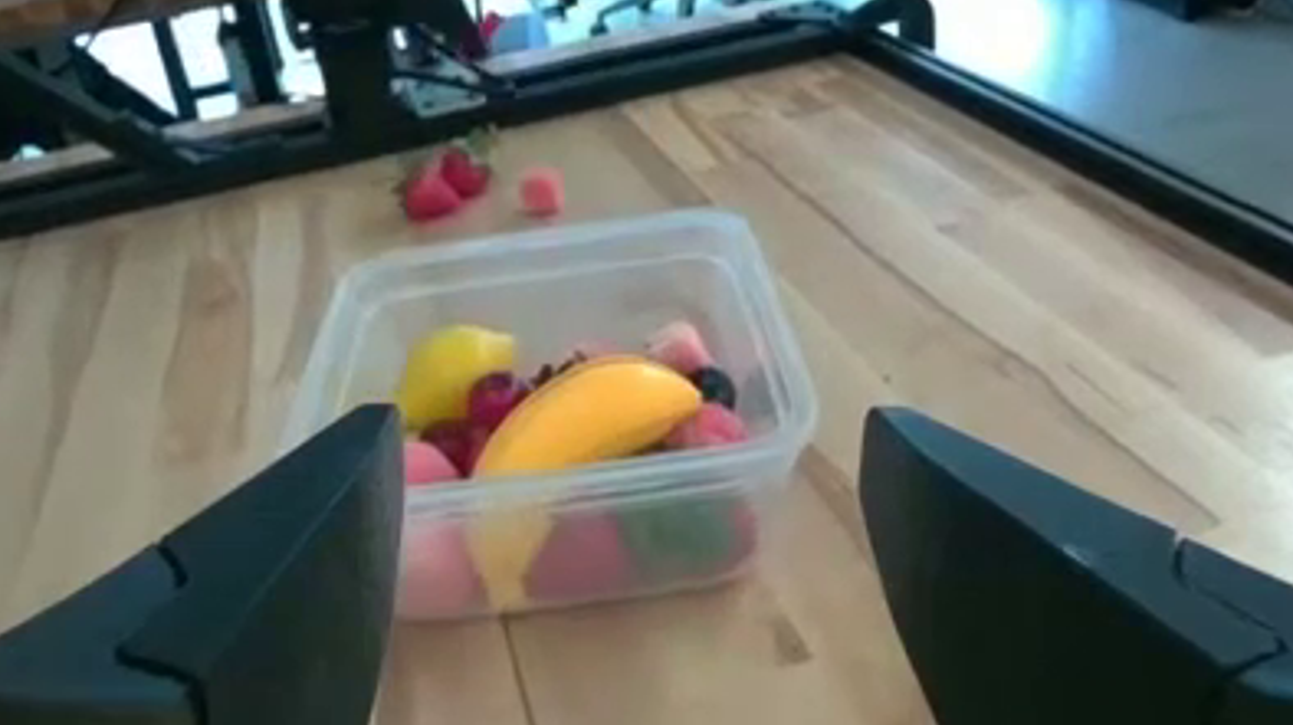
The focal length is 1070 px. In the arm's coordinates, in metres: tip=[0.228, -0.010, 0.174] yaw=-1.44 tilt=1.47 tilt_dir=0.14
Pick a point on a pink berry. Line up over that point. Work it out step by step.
Pink berry: pixel (677, 332)
Where the gripper would land: below the picture
Error right in the picture ≈ 0.014 m
Error up in the picture ≈ 0.272 m
Picture right, in the arm's axes = (cos(yaw), sin(yaw)) = (cos(-1.44), sin(-1.44)) = (0.130, -0.991)
Picture up, in the arm's axes = (-sin(yaw), cos(yaw)) = (0.991, 0.130)
Move = error right × picture right + error up × picture up = 0.014 × (0.130, -0.991) + 0.272 × (0.991, 0.130) = (0.271, 0.021) m
Target = tip + move = (0.228, -0.010) + (0.271, 0.021) = (0.499, 0.011) m
Distance to move = √(0.271² + 0.021²) = 0.272 m
Lined up to begin with (within 0.02 m)? 0.272 ≥ 0.02, so no
